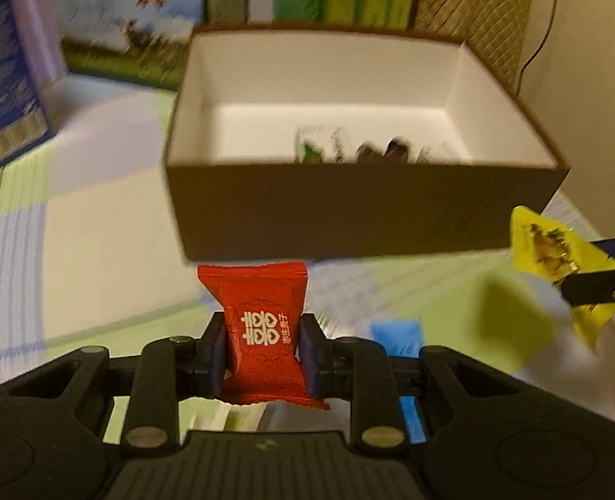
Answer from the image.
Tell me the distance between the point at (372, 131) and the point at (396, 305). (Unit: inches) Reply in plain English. Looks like 9.5 inches.
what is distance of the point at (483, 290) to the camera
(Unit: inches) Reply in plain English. About 14.3 inches.
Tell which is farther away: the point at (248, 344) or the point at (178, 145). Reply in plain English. The farther one is the point at (178, 145).
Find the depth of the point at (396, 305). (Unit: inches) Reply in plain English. The point at (396, 305) sits about 13.7 inches away.
